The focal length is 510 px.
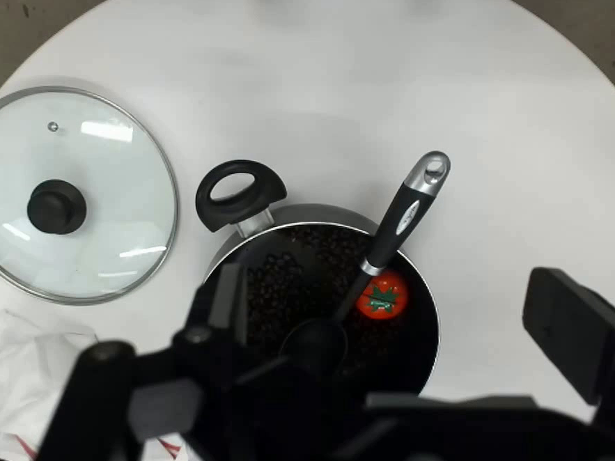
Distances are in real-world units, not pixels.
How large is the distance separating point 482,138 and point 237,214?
0.28 metres

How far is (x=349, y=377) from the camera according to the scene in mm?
561

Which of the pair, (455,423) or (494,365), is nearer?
(455,423)

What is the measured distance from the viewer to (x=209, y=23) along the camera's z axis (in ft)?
1.68

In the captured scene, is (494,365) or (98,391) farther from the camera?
(494,365)

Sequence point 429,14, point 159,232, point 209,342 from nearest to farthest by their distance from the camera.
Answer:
point 209,342, point 429,14, point 159,232

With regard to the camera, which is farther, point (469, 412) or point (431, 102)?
point (431, 102)

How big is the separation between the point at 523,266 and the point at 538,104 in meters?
0.18

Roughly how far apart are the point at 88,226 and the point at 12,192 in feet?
0.29

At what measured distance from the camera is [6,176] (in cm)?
55.3

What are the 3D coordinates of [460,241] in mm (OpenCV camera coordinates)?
(174, 12, 592)

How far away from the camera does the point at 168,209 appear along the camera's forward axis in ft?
1.89

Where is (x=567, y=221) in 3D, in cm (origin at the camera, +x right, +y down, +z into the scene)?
(29.1, -1.0, 58.4)

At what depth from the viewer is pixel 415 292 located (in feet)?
1.64

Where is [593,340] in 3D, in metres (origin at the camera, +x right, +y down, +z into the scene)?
(0.071, 0.028, 0.131)

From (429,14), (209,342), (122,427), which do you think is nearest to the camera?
(122,427)

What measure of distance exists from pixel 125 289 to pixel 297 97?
302mm

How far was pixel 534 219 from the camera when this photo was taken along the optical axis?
23.02 inches

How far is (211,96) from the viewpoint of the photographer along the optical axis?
1.782ft

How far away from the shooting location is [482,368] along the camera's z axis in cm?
64.1

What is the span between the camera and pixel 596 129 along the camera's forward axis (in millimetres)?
556

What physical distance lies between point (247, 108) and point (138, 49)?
12.6 cm

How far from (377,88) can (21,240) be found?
438mm
